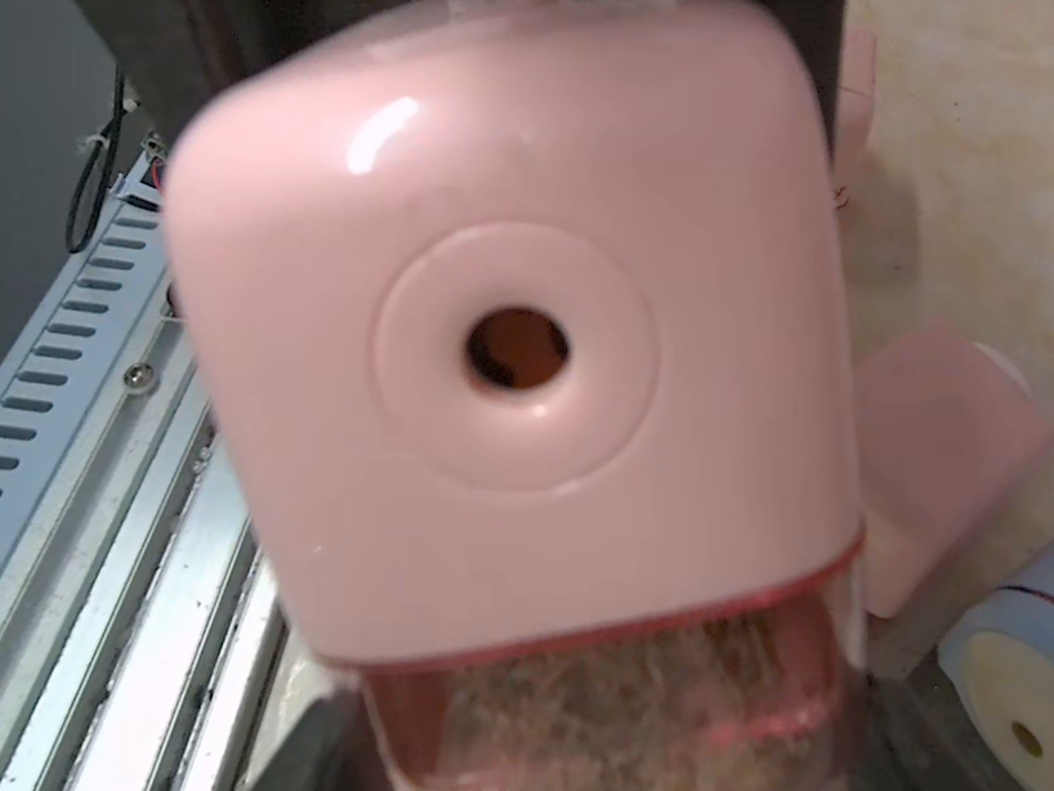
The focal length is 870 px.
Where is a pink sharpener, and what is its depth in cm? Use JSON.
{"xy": [500, 224], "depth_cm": 6.7}
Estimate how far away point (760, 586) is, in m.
0.08
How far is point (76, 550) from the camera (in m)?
0.29
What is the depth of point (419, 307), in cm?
6.9
